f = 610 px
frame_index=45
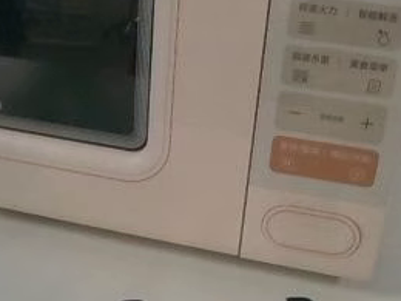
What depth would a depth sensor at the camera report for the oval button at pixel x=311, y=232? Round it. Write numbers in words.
Thirty-seven centimetres
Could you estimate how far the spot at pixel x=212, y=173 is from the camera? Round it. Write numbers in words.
Thirty-six centimetres
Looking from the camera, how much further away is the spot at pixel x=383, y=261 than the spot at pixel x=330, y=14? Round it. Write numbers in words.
Eleven centimetres
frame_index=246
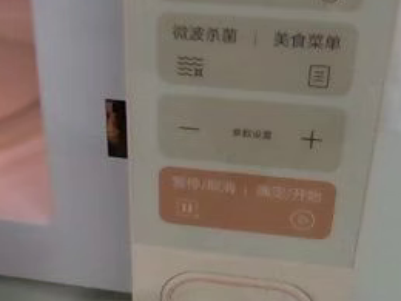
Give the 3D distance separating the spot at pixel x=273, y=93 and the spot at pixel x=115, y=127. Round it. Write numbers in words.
Six centimetres
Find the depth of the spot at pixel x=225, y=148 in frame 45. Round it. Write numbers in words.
Thirty-six centimetres
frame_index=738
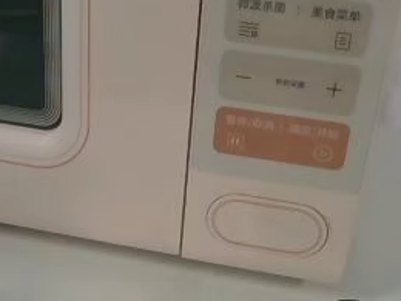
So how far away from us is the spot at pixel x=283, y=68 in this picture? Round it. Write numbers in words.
Twenty-six centimetres
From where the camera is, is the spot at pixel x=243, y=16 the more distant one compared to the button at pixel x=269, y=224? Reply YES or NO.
NO
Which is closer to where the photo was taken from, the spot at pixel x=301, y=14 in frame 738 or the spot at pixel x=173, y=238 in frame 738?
The spot at pixel x=301, y=14 in frame 738
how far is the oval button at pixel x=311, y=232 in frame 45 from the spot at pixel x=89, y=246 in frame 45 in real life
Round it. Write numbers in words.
Fourteen centimetres
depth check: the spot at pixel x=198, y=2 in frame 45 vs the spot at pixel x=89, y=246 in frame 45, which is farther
The spot at pixel x=89, y=246 in frame 45
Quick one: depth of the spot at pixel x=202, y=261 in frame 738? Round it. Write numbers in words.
Thirty-three centimetres
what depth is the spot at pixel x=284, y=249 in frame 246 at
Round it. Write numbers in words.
Twenty-one centimetres
